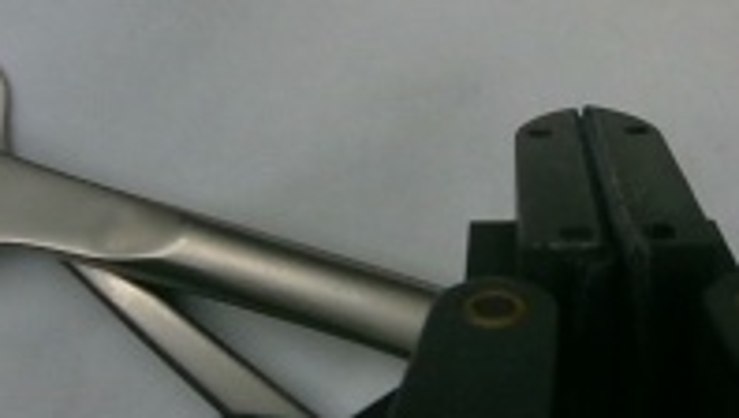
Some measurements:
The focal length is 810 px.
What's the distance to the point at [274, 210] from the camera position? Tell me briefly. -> 13.2 cm, roughly.
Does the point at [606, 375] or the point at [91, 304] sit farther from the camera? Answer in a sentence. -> The point at [91, 304] sits farther back.
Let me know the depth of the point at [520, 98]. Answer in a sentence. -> The depth is 13.2 cm.
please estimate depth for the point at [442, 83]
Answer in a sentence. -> The point at [442, 83] sits about 13.3 cm away.
